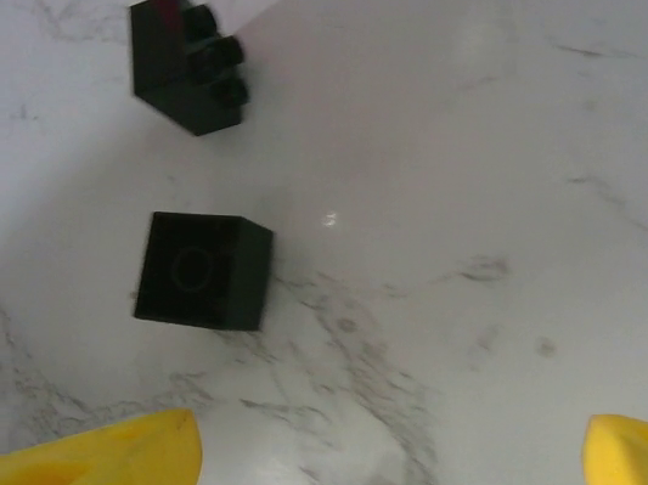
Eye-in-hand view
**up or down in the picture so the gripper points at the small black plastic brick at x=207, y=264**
Up

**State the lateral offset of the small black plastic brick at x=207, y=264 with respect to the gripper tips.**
5 cm left

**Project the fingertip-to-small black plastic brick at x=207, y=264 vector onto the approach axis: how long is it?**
Approx. 5 cm

